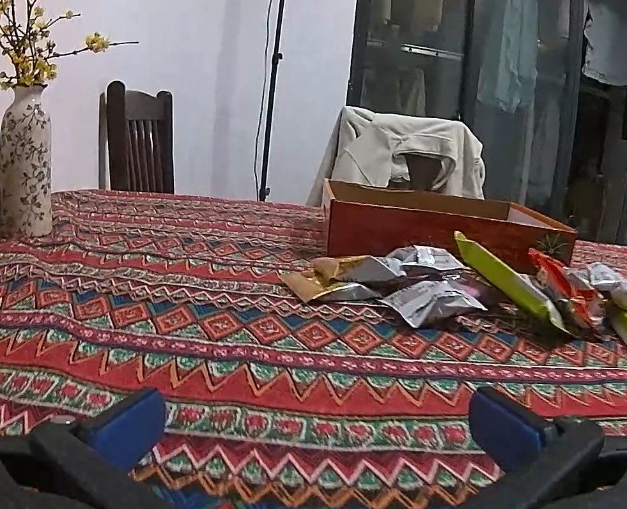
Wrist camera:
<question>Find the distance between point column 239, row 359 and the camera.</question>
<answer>about 30.2 cm</answer>
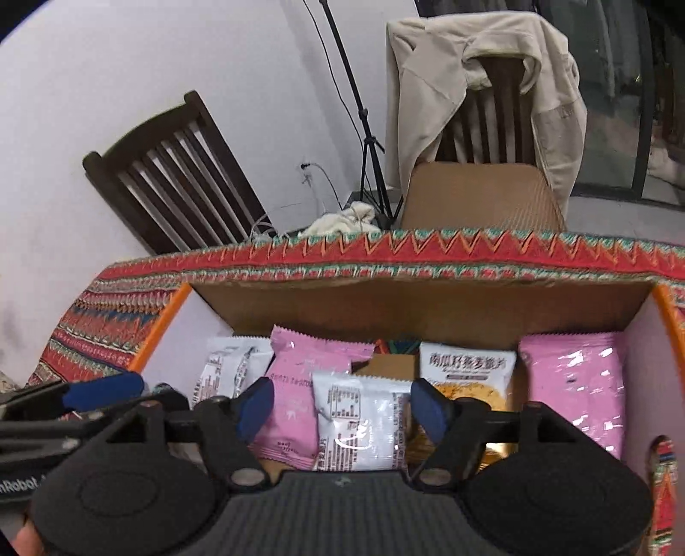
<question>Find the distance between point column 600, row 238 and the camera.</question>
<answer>about 21.9 cm</answer>
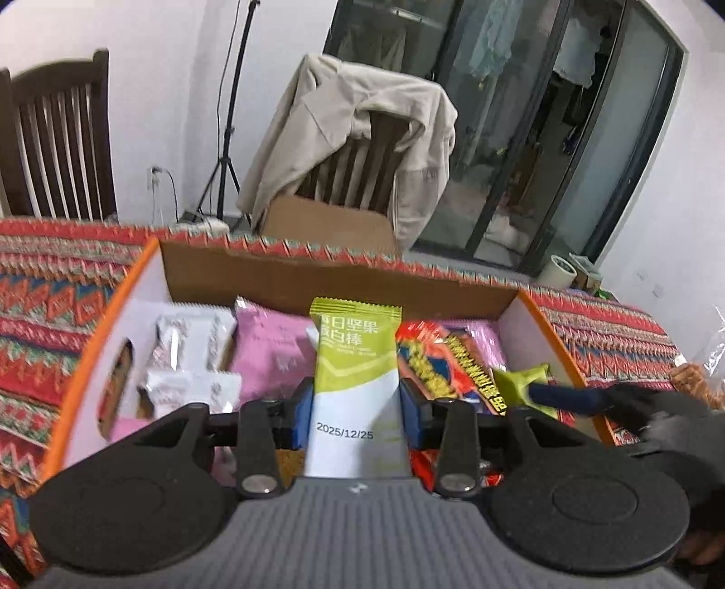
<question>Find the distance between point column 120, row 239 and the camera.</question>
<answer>about 30.3 cm</answer>
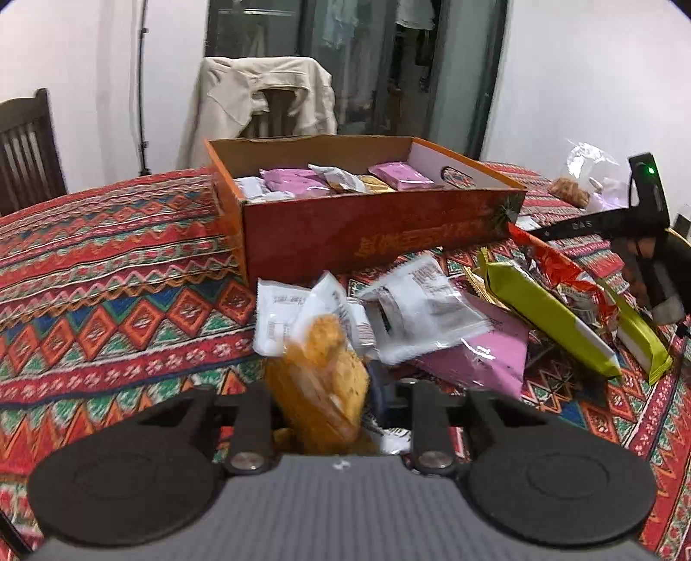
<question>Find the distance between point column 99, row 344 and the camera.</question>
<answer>about 16.5 cm</answer>
